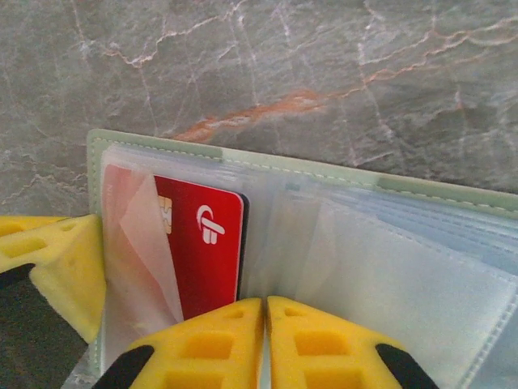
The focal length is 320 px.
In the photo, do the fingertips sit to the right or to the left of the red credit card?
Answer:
right
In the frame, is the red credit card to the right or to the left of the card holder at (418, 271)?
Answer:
left
